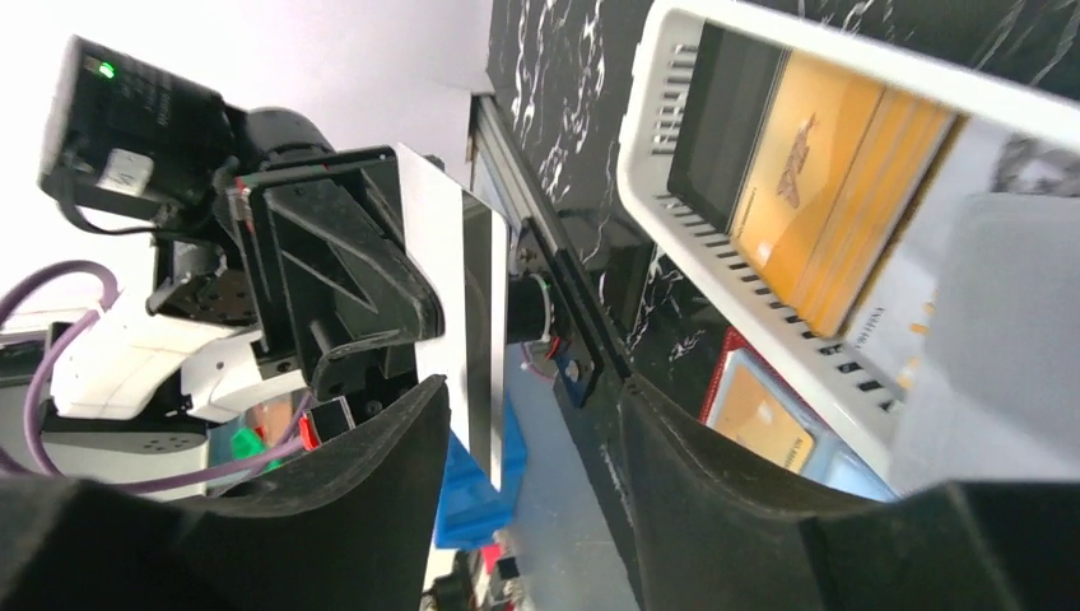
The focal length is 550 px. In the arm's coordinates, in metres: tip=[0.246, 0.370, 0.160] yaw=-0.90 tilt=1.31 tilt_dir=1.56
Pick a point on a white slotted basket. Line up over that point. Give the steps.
White slotted basket: at (845, 395)
Spot straight below the gripper: (533, 381)
Gap right in the image: about 0.001 m
Gap up in the image: about -0.018 m
Image right, in the arm's axes = (cos(yaw), sin(yaw)) = (cos(-0.90), sin(-0.90)) = (0.622, -0.783)
Image up, in the arm's axes = (-sin(yaw), cos(yaw)) = (0.783, 0.622)
Move = gap right * image right + gap up * image up = 0.001 * (0.622, -0.783) + (-0.018) * (0.783, 0.622) = (-0.013, -0.012) m
Target = tip + move = (0.246, 0.370) + (-0.013, -0.012) = (0.233, 0.358) m
Distance to move = sqrt((-0.013)^2 + (-0.012)^2) = 0.018 m
Lined up before moving (within 0.02 m)? 0.018 < 0.02, so yes
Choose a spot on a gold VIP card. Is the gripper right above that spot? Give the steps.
Gold VIP card: at (848, 139)
Spot straight below the gripper: (533, 381)
Gap right in the image: about -0.014 m (as if seen from straight overhead; perspective puts the point's pixel right of the landing spot)
Gap up in the image: about 0.068 m
Image right, in the arm's axes = (cos(yaw), sin(yaw)) = (cos(-0.90), sin(-0.90)) = (0.622, -0.783)
Image up, in the arm's axes = (-sin(yaw), cos(yaw)) = (0.783, 0.622)
Move = gap right * image right + gap up * image up = -0.014 * (0.622, -0.783) + 0.068 * (0.783, 0.622) = (0.045, 0.053) m
Target = tip + move = (0.246, 0.370) + (0.045, 0.053) = (0.291, 0.423) m
Distance to move = sqrt(0.045^2 + 0.053^2) = 0.070 m
Lined up (within 0.02 m)? 0.070 >= 0.02, so no
